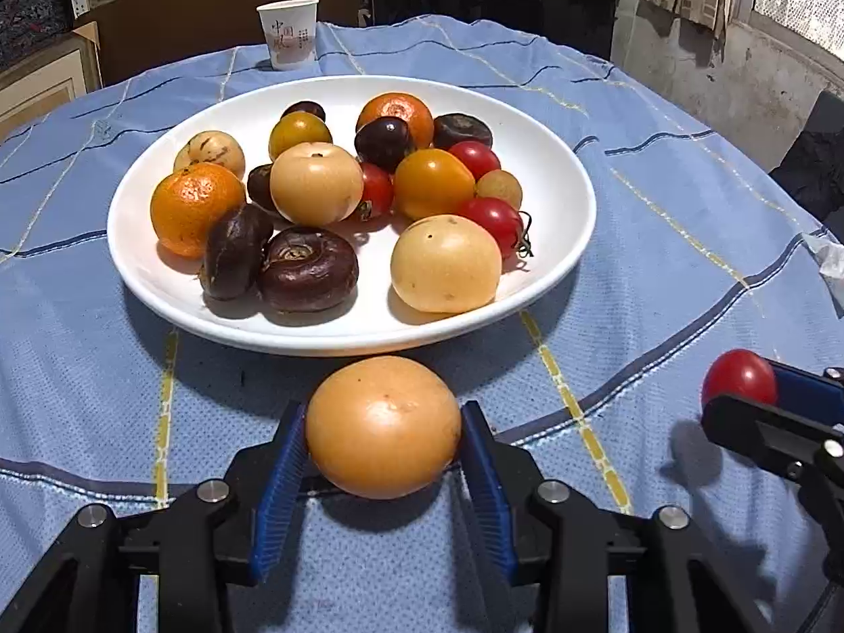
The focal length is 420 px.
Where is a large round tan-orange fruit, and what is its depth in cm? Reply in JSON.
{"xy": [382, 421], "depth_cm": 10.2}
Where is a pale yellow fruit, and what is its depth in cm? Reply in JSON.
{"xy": [212, 146], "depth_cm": 19.3}
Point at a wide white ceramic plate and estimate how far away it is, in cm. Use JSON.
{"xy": [374, 320], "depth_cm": 16.3}
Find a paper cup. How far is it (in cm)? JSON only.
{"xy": [287, 24], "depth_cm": 37.9}
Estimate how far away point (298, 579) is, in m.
0.108
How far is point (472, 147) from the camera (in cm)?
20.8
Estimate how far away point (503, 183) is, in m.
0.191
